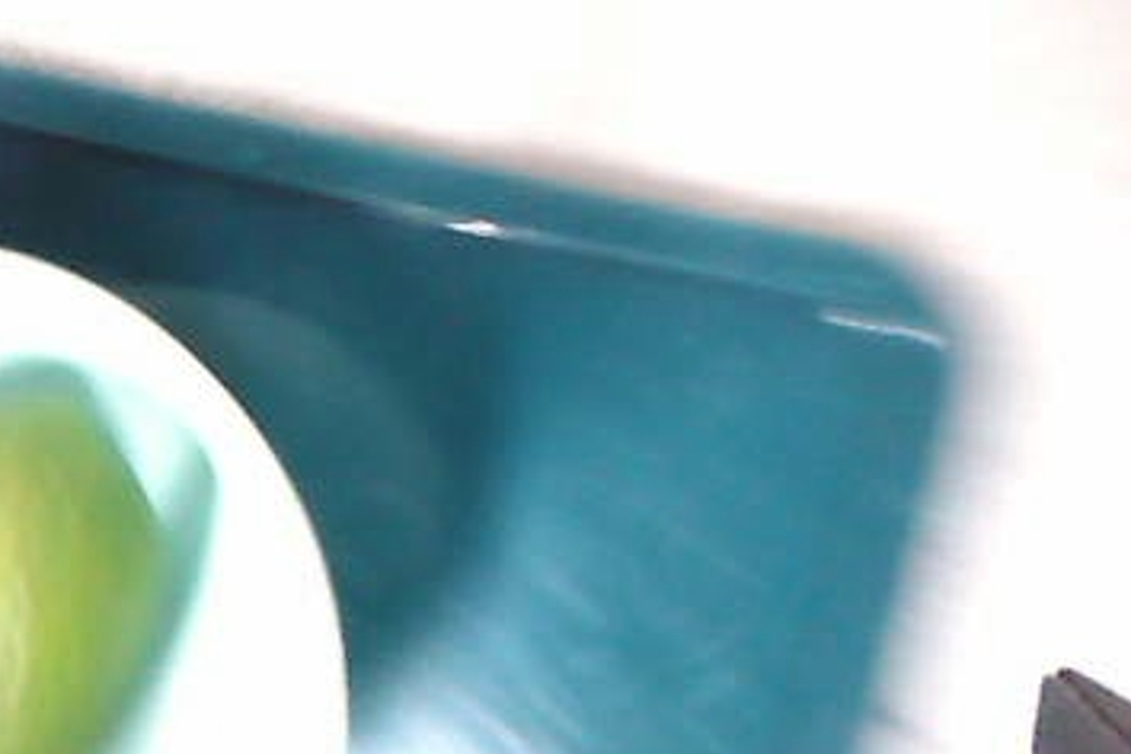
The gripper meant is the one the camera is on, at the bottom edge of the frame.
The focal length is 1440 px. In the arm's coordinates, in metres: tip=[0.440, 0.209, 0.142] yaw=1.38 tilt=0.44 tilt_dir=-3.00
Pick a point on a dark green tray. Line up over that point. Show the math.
Dark green tray: pixel (602, 442)
Where the gripper would land: (611, 585)
Offset right in the image ~ -0.001 m
Offset up in the image ~ 0.023 m
Image right, in the arm's axes = (cos(yaw), sin(yaw)) = (cos(1.38), sin(1.38)) = (0.190, 0.982)
Image up, in the arm's axes = (-sin(yaw), cos(yaw)) = (-0.982, 0.190)
Move = offset right * image right + offset up * image up = -0.001 * (0.190, 0.982) + 0.023 * (-0.982, 0.190) = (-0.023, 0.003) m
Target = tip + move = (0.440, 0.209) + (-0.023, 0.003) = (0.417, 0.212) m
Length of the move = sqrt((-0.023)**2 + 0.003**2) = 0.023 m
Lined up before moving (within 0.02 m)? 0.023 >= 0.02, so no
